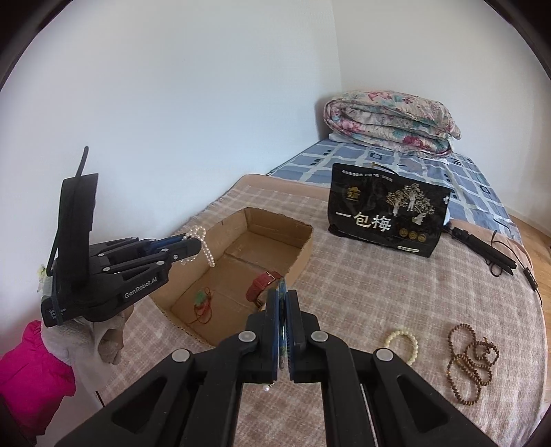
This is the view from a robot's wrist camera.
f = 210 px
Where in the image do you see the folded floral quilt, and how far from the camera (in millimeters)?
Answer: (389,120), 840 mm
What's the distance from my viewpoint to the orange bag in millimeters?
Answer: I can't see the orange bag here.
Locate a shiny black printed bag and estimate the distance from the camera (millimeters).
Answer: (386,213), 363 mm
